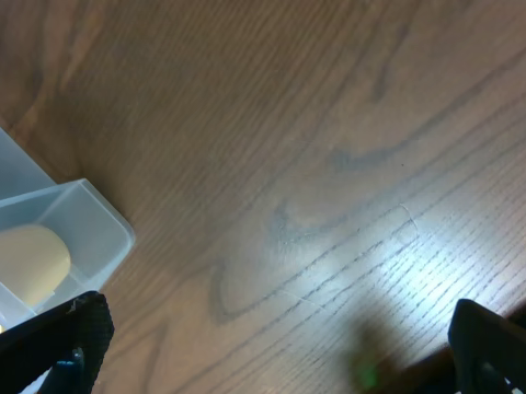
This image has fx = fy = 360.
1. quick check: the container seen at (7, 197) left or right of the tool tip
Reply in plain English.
Looks like left.
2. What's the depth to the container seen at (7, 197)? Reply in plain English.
Close to 29.6 cm.
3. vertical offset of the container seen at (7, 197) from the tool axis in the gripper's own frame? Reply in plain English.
Move the gripper 5.3 cm down.
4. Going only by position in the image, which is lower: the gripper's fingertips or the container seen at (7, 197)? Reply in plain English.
The gripper's fingertips are lower in the image.
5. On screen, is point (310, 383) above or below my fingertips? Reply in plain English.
In the photo, point (310, 383) is below the fingertips.
